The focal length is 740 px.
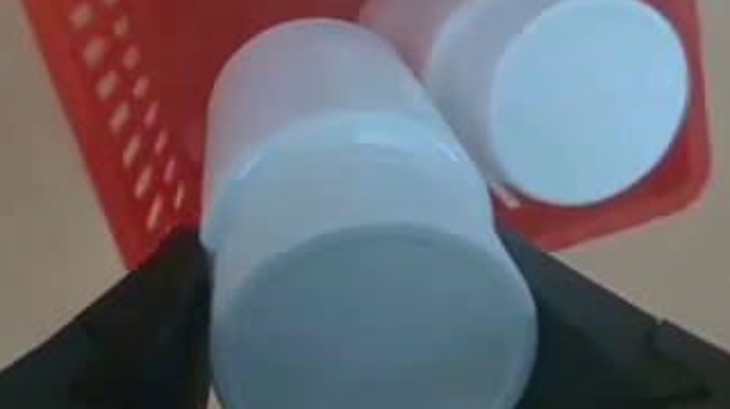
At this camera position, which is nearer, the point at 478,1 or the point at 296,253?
the point at 296,253

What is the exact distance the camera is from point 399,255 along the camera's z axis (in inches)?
3.07

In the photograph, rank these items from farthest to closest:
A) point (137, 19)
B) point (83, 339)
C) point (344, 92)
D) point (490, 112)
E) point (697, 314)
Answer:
point (697, 314) → point (137, 19) → point (490, 112) → point (344, 92) → point (83, 339)

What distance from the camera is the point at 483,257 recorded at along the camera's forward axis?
0.259 feet

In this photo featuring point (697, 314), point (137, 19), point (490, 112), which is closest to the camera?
point (490, 112)

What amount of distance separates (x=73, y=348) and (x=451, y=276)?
0.04 m

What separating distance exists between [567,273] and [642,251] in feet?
0.50

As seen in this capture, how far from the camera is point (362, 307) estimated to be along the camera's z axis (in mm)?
80

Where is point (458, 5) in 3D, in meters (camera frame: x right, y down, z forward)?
(0.017, -0.037, 0.137)

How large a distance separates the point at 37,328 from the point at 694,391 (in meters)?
0.17

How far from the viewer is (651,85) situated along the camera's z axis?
0.429 ft

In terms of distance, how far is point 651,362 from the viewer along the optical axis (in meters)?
0.07

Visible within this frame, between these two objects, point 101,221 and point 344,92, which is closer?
point 344,92

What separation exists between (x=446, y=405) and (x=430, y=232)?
0.069 ft

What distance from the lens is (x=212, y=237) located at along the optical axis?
91 mm

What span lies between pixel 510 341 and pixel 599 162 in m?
0.06

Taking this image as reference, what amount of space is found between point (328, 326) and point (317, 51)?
0.05 meters

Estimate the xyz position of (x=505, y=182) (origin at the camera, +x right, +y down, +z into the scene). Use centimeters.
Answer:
(2.4, -0.4, 13.2)

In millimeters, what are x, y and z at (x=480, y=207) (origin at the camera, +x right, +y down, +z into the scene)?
(13, 0, 88)

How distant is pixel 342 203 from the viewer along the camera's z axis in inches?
3.16

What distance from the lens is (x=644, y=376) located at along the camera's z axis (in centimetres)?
6.6

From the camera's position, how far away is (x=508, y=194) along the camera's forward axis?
0.14 m

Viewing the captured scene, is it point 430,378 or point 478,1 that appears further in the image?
point 478,1
